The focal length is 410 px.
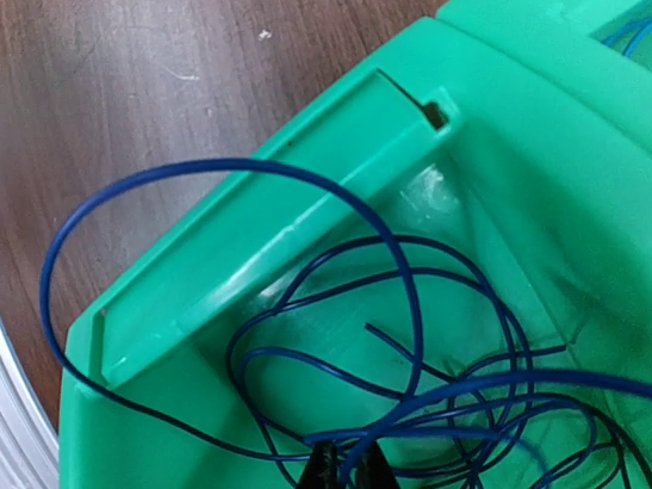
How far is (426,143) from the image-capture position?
2.42 inches

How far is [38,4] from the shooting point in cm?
10.8

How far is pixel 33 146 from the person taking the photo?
12.0 centimetres

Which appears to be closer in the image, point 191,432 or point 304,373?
point 191,432

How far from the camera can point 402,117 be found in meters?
0.06

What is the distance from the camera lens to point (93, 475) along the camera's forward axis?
0.07m

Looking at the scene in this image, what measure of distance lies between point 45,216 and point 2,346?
0.08m

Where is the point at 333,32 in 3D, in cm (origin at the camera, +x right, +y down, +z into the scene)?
(0.2, -5.8, 10.1)

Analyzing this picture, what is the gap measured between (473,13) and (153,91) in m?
0.09

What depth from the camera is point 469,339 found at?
0.11 m

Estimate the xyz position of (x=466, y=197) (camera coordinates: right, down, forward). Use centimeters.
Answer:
(3.8, -1.3, 10.4)

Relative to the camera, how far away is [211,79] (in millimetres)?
108

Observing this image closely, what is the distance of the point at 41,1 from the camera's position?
0.11 meters

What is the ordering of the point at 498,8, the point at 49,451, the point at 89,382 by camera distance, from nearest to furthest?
the point at 498,8, the point at 89,382, the point at 49,451

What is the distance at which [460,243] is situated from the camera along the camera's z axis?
0.11 meters

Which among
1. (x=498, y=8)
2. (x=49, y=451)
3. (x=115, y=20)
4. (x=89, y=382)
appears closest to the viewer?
(x=498, y=8)

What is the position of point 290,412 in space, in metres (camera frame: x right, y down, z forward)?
(-0.012, 0.055, 0.126)

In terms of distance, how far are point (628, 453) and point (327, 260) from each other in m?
0.14

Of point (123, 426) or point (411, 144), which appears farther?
point (123, 426)

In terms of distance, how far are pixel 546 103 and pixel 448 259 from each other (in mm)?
68

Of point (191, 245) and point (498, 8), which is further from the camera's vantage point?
point (191, 245)

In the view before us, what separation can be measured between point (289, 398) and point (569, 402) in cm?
9.1
